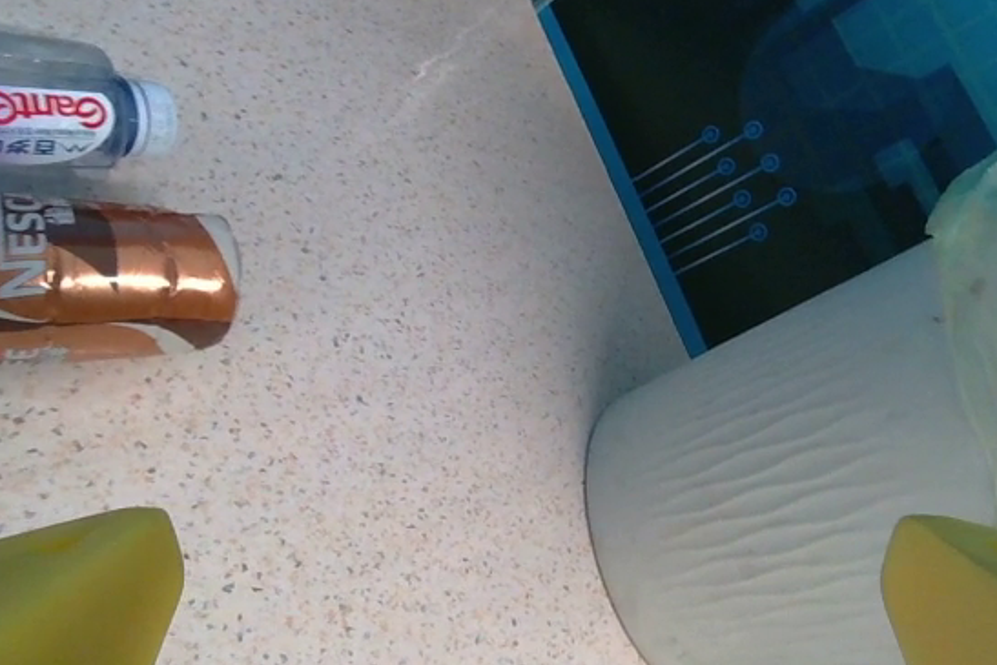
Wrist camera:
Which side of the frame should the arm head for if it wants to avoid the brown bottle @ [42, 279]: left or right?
right

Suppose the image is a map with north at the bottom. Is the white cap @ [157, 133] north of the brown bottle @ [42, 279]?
no

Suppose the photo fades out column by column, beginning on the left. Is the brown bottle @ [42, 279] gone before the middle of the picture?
yes

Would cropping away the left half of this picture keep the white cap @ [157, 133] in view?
no

